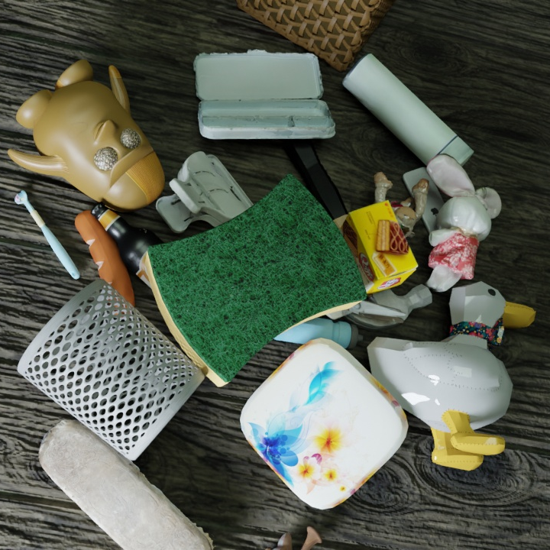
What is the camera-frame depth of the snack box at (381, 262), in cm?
98.4
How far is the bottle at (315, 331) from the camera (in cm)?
100.0
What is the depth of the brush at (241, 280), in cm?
92.4
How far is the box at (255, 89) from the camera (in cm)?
109.1
